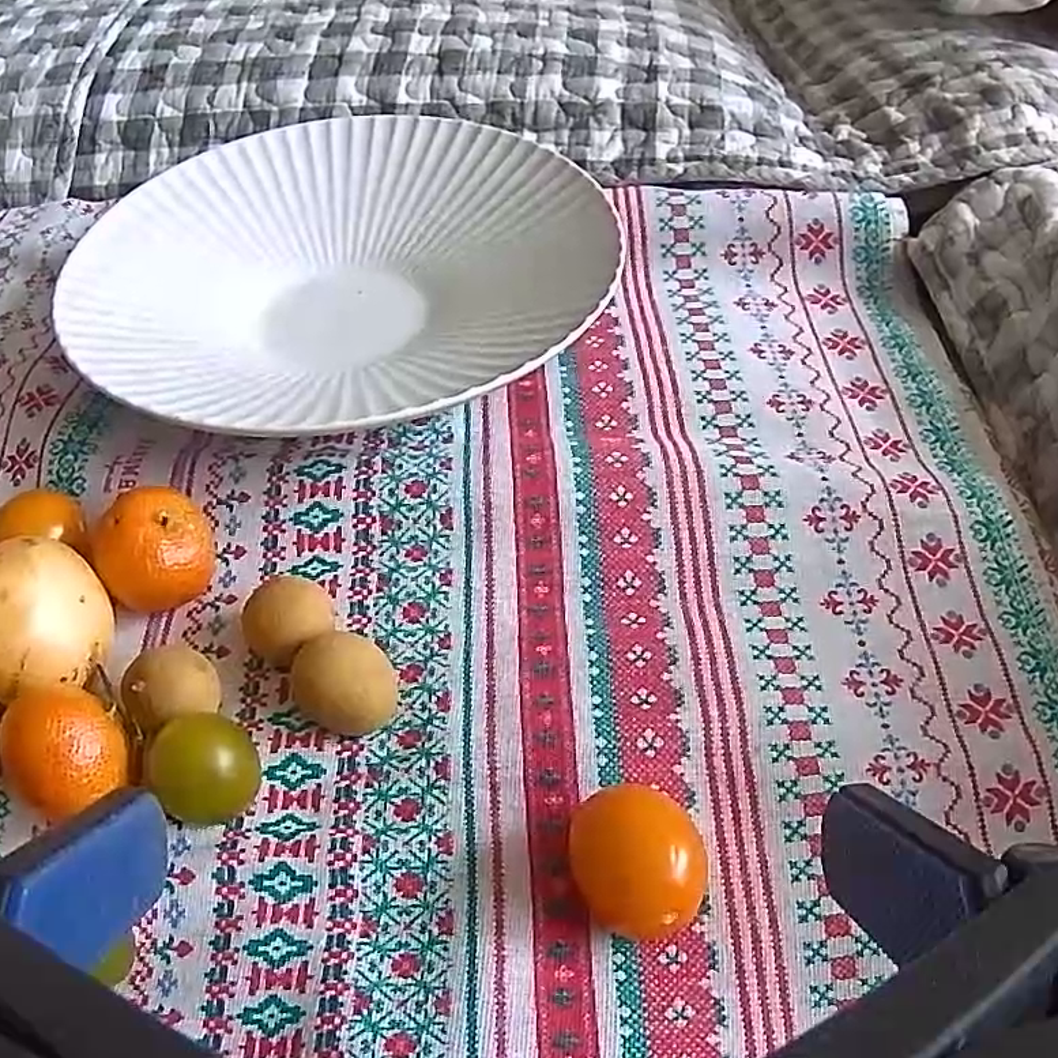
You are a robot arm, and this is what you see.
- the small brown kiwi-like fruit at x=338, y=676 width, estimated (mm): 28
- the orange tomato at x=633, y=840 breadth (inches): 1.2
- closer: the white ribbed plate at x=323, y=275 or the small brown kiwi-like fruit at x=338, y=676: small brown kiwi-like fruit
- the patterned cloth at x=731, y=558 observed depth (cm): 30.0
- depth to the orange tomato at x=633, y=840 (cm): 22.0
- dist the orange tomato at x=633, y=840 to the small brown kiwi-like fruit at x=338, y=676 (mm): 88
